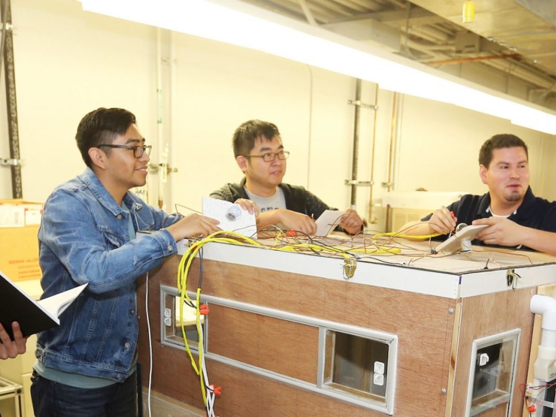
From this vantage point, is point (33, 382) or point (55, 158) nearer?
point (33, 382)

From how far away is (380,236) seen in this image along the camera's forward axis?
5.18 ft

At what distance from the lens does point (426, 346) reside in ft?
3.06

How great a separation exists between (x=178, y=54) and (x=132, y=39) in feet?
0.95

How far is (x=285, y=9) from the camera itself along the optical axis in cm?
363

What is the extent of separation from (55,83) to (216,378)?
2.24m

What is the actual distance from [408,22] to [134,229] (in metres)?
2.60

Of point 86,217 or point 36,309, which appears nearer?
point 36,309

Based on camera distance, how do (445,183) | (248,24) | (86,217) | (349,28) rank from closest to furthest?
(86,217)
(248,24)
(349,28)
(445,183)

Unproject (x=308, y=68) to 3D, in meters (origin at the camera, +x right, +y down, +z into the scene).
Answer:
(0.27, -1.14, 4.10)

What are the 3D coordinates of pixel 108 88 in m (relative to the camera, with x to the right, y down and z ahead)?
(-0.98, -0.71, 3.14)

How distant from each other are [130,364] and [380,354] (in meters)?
0.73

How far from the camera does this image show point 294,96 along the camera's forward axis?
405 centimetres

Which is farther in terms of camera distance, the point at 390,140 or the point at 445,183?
the point at 445,183

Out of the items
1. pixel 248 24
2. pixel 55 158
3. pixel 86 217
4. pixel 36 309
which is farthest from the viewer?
pixel 55 158

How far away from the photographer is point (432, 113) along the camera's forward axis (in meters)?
5.37

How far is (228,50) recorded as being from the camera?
11.9 ft

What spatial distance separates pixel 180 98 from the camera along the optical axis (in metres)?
3.42

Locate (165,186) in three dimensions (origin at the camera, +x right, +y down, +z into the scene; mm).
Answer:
(-708, -142, 3426)

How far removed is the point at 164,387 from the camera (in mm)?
1525

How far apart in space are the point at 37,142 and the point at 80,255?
1879 mm

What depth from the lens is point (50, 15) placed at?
2899 millimetres

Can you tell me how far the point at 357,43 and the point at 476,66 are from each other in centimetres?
421
